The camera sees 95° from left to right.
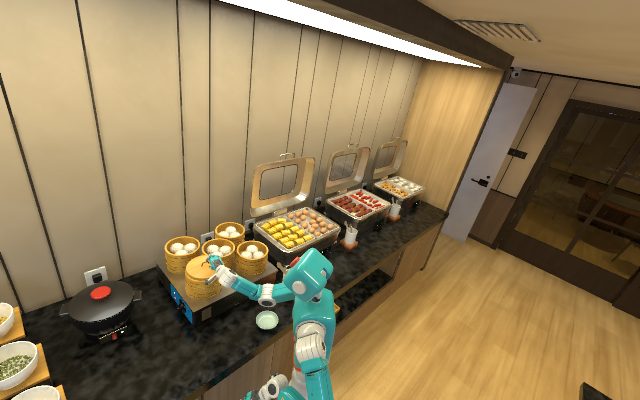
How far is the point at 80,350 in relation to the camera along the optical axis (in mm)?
1179

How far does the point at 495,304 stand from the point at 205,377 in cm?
302.6

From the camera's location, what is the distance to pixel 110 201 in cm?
134.3

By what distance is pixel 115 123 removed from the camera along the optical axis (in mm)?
1221

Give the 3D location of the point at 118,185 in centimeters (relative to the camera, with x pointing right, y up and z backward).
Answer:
(-92.1, 6.6, -133.1)

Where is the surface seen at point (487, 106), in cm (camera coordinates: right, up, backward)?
(147.2, 82.2, -256.0)

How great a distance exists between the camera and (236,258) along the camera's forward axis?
1.54 metres

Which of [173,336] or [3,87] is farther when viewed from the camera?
[173,336]

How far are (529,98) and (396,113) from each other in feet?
5.34

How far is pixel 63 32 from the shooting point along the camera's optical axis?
100.0 cm

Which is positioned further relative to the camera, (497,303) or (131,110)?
(497,303)

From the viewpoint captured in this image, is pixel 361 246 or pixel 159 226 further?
pixel 361 246

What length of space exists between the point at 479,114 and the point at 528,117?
142.7cm

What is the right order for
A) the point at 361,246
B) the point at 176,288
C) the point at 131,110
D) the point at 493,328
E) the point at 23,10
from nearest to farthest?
the point at 23,10 < the point at 131,110 < the point at 176,288 < the point at 361,246 < the point at 493,328

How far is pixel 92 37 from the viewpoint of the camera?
105.8 cm

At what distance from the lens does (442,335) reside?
8.490 feet

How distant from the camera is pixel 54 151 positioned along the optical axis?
1117 mm

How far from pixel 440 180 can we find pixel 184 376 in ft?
8.87

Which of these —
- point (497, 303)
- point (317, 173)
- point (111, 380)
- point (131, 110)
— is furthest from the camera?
point (497, 303)

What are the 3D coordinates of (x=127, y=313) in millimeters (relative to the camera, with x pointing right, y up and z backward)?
(-811, -478, -1226)

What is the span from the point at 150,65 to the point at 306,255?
103.1 cm

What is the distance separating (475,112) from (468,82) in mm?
275

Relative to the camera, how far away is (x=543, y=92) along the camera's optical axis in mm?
3370
